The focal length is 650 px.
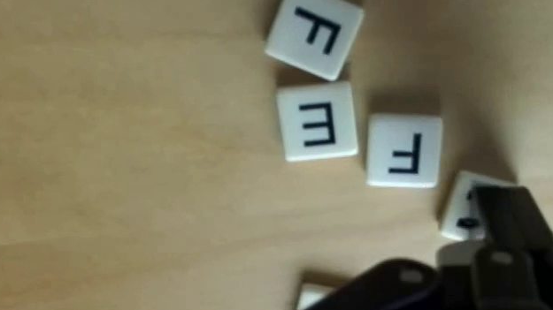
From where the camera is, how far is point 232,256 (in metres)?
0.180

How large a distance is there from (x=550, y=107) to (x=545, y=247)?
4.6 cm

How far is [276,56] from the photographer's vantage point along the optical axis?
15.5 cm

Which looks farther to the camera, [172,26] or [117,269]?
[117,269]

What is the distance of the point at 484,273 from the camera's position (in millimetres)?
117

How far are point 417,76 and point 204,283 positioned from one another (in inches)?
3.20

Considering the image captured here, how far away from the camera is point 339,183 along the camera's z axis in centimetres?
17.0

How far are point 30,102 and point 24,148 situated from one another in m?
0.012

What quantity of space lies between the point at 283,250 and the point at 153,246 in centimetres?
3.4

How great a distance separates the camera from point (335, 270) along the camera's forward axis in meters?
0.179

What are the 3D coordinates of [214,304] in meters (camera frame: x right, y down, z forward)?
(-0.017, 0.042, 0.187)

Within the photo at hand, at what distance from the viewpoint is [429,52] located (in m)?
0.155

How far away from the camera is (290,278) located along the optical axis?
18.1cm

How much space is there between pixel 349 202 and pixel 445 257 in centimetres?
3.7

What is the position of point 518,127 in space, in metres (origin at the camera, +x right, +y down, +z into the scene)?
(0.062, -0.007, 0.160)

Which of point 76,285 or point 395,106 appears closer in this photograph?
point 395,106

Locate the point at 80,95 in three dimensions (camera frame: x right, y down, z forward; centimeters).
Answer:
(-4.6, -1.4, 16.8)

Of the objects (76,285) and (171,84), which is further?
(76,285)

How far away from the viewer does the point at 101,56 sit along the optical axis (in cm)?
16.4

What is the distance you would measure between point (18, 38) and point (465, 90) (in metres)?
0.107

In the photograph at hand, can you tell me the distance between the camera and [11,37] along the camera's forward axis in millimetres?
164
